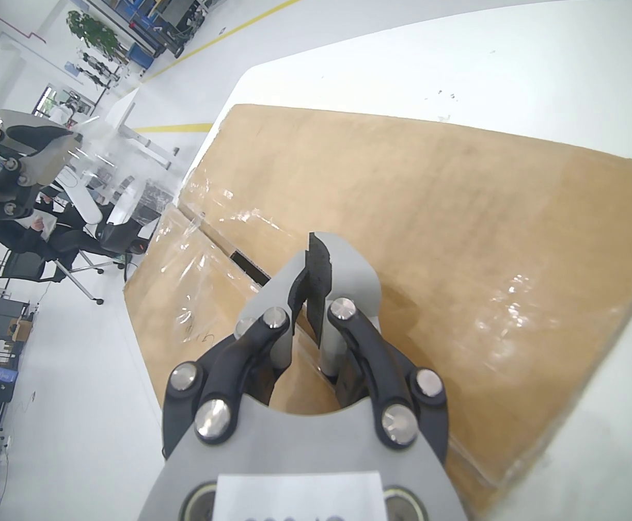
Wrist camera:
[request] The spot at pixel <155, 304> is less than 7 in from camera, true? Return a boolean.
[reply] False
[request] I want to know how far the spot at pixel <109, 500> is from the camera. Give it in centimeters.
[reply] 135.1 cm
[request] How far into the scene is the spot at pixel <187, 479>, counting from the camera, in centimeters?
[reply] 4.8 cm
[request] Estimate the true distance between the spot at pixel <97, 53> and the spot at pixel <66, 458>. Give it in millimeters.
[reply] 6747 mm
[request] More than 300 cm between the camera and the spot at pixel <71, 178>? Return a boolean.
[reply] False
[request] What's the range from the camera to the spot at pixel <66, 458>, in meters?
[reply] 1.746 m
